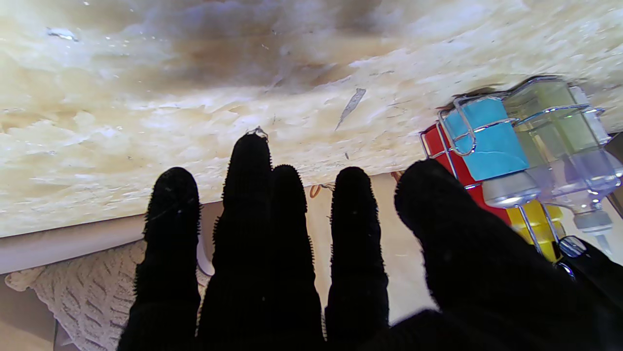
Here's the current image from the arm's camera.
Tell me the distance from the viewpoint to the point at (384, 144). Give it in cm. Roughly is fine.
32 centimeters
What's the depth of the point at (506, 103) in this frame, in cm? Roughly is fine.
23 centimeters
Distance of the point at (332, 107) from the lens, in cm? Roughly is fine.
20 centimeters
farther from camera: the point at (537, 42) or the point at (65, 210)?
the point at (65, 210)
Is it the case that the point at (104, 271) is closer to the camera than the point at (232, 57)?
no
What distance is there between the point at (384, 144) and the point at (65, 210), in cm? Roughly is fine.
38 centimeters
